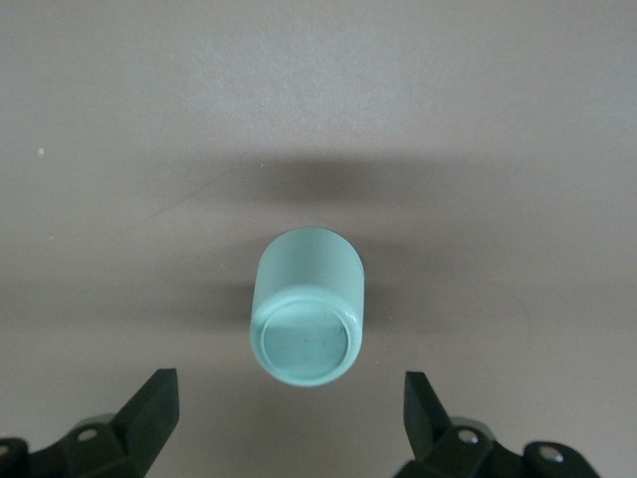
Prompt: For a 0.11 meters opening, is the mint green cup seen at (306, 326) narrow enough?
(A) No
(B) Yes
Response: (B) Yes

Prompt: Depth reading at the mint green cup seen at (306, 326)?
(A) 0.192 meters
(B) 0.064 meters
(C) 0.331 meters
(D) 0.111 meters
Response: (A) 0.192 meters

